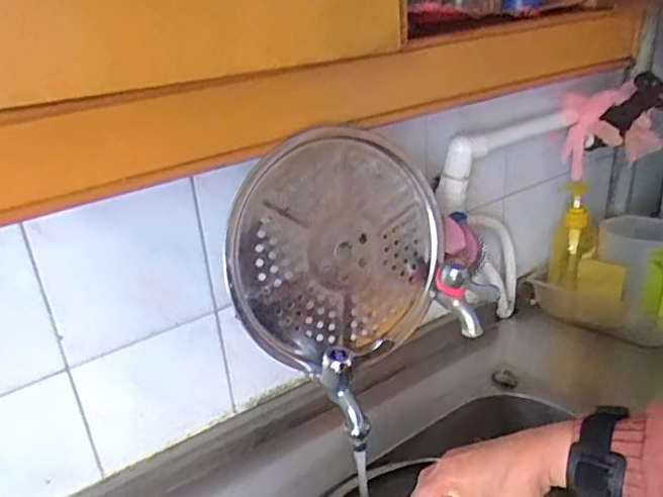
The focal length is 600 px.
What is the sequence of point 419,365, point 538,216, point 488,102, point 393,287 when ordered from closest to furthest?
point 393,287
point 488,102
point 419,365
point 538,216

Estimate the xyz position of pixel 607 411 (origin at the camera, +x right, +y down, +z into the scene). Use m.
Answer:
(0.193, 0.114, 0.420)

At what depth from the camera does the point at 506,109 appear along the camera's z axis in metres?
0.709

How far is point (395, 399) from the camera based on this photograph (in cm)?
78.3

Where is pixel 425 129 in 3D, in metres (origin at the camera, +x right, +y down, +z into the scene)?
(0.108, -0.136, 0.686)

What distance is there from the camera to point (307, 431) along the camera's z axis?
703 mm

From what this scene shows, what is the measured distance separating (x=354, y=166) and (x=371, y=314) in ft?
0.470

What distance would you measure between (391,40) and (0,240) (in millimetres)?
359

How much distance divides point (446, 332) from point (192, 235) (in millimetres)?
374

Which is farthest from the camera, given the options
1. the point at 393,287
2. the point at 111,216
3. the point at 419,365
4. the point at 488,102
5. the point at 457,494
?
the point at 419,365

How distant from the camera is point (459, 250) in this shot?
2.030 feet

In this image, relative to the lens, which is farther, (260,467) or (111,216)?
(260,467)

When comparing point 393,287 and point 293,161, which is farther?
point 393,287

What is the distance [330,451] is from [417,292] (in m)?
0.235

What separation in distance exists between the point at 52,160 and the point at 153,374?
0.854ft

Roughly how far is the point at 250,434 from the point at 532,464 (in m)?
0.360

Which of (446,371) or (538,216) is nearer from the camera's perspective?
(446,371)

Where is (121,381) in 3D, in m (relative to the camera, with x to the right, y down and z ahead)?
(-0.206, 0.131, 0.590)

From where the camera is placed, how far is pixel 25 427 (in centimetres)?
54.9

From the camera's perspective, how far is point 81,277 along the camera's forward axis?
1.728 feet

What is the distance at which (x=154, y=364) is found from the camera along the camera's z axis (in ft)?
1.992

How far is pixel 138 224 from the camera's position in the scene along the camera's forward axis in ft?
1.784

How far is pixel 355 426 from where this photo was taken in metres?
0.534
